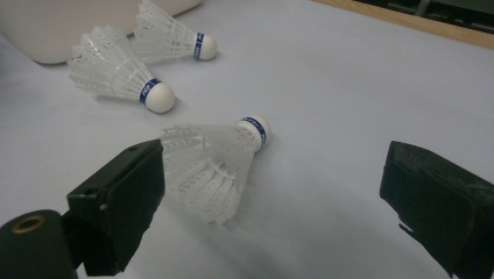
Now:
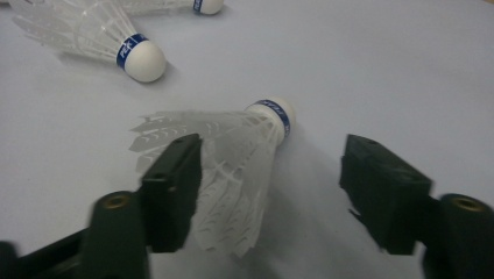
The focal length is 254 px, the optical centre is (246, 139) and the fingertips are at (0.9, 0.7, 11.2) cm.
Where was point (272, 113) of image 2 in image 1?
[251, 126]
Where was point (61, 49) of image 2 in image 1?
[98, 93]
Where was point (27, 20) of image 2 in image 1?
[79, 75]
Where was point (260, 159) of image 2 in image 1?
[240, 157]
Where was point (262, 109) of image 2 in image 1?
[245, 124]
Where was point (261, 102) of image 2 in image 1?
[244, 119]
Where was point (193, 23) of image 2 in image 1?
[194, 67]
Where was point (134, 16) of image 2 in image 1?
[150, 65]
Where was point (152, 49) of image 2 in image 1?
[164, 88]
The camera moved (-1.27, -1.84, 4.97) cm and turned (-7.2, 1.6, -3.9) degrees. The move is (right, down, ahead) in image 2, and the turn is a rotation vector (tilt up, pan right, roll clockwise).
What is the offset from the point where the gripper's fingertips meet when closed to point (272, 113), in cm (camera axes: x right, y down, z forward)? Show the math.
Same point in image 1: (251, 126)
Lens distortion: small
With the camera's turn undone = (251, 126) rotated by (7.2, -1.6, 3.9) degrees = (246, 94)
Shift in x = 246 − 272 = -26 px
Pixels from centre = 246 − 246 = 0 px
Depth = (focal length × move right − pixels from centre × move ahead) / shift = (254 × (-1.27) − 0 × 4.97) / (-26) = (-322.58 − 0) / (-26) = -322.58 / (-26) = 12.4 cm
Right of the camera = (x − centre x) × depth / focal length = (272 − 246) × 12.4 / 254 = 1.3 cm
Down from the camera = (y − centre y) × depth / focal length = (113 − 139) × 12.4 / 254 = -1.3 cm
Offset = (right, down, depth) − fingertips = (1.3, -1.3, 12.4) − (0.9, 0.7, 11.2) = (0.4, -2.0, 1.2) cm
Between the fingers? no
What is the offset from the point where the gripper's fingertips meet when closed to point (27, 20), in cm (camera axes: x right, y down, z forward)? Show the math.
Same point in image 1: (79, 75)
Lens distortion: small
With the camera's turn undone = (79, 75) rotated by (7.2, -1.6, 3.9) degrees = (67, 26)
Shift in x = 67 − 27 = 40 px
Pixels from centre = 67 − 246 = -179 px
Depth = (focal length × move right − pixels from centre × move ahead) / shift = (254 × (-1.27) − (-179) × 4.97) / 40 = (-322.58 − (-889.63)) / 40 = 567.05 / 40 = 14.2 cm
Right of the camera = (x − centre x) × depth / focal length = (27 − 246) × 14.2 / 254 = -12.2 cm
Down from the camera = (y − centre y) × depth / focal length = (20 − 139) × 14.2 / 254 = -6.7 cm
Offset = (right, down, depth) − fingertips = (-12.2, -6.7, 14.2) − (0.9, 0.7, 11.2) = (-13.1, -7.4, 3.0) cm
Between the fingers? no
